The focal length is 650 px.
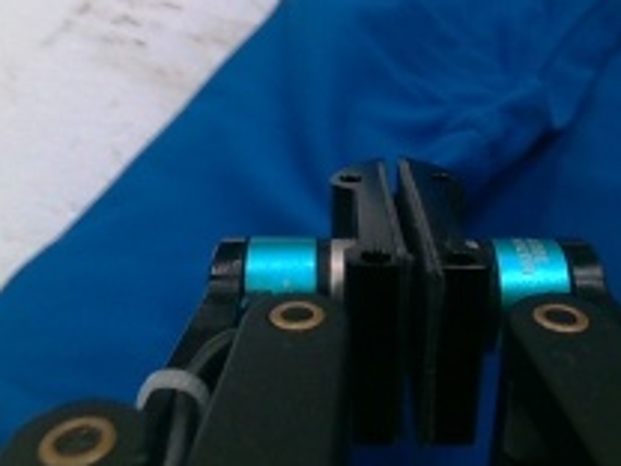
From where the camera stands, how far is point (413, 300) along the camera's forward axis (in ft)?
0.29

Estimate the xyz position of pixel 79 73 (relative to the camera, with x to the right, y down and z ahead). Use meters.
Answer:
(-0.081, -0.057, 0.230)

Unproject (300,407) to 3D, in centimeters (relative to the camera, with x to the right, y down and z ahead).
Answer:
(-0.1, 1.6, 6.1)

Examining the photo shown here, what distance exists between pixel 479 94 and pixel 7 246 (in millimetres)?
144

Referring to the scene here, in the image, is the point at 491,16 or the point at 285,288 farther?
the point at 491,16

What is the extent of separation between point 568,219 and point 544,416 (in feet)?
0.37

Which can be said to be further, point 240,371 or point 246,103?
point 246,103

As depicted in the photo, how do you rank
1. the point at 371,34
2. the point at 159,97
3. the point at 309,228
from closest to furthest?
the point at 309,228, the point at 371,34, the point at 159,97

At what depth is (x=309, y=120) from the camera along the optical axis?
0.18 m

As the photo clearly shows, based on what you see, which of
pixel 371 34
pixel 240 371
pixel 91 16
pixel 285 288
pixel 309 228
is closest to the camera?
pixel 240 371

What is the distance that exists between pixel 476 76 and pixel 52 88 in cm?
14.4

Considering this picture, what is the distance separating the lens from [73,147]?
0.21 metres

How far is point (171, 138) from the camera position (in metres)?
0.20

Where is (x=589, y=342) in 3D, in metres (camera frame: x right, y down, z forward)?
(0.030, 0.012, 0.069)

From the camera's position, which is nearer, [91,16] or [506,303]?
[506,303]

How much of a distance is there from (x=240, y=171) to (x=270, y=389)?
0.416ft

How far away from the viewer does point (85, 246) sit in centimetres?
18.1

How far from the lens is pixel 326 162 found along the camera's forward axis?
0.575 feet

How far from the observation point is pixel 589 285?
83mm

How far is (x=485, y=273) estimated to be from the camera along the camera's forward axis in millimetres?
81

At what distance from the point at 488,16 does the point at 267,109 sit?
78 mm

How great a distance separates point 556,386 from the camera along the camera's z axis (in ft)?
0.21

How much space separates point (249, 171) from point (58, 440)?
12.8 cm
